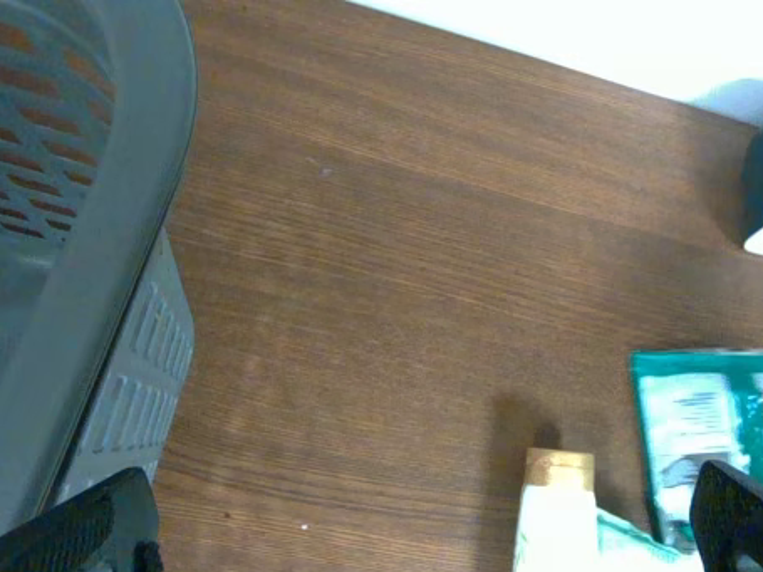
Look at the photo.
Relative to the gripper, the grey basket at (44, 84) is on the left.
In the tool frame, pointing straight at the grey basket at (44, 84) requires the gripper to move up.
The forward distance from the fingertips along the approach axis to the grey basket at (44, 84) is 15.0 centimeters.
